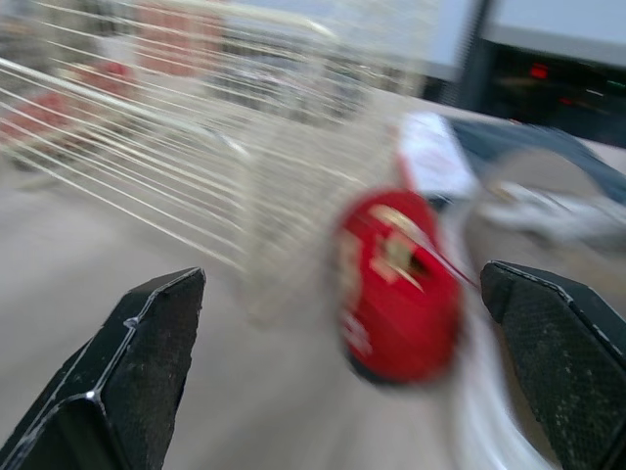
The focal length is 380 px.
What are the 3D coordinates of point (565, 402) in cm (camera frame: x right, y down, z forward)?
(4.7, 3.0, 6.9)

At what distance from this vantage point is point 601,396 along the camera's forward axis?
6.1cm

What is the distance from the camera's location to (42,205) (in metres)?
0.297

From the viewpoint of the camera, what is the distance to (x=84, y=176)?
13.05 inches

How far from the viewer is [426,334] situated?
171mm

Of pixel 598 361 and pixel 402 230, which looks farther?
pixel 402 230

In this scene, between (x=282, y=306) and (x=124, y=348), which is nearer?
(x=124, y=348)

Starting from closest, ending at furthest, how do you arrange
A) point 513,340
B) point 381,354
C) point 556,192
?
1. point 513,340
2. point 381,354
3. point 556,192

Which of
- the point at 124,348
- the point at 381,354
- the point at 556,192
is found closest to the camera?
the point at 124,348

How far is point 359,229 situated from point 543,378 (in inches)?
5.56

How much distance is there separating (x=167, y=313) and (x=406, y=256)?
5.39 inches

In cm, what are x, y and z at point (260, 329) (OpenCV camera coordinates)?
(-2.9, 5.2, 21.7)

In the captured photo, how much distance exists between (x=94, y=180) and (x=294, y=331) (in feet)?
0.763

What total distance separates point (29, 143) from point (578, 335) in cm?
42.8

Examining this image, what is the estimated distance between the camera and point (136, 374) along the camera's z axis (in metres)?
0.064

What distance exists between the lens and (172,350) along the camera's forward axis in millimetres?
79

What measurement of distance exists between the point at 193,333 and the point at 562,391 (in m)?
0.080

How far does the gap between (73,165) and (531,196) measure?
1.213 feet

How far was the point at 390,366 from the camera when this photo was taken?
17.8cm

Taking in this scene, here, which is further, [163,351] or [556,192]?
[556,192]

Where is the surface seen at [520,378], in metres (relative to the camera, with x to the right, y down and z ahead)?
(0.047, 0.031, 0.084)

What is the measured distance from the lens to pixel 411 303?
0.558 feet

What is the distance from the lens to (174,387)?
0.259ft
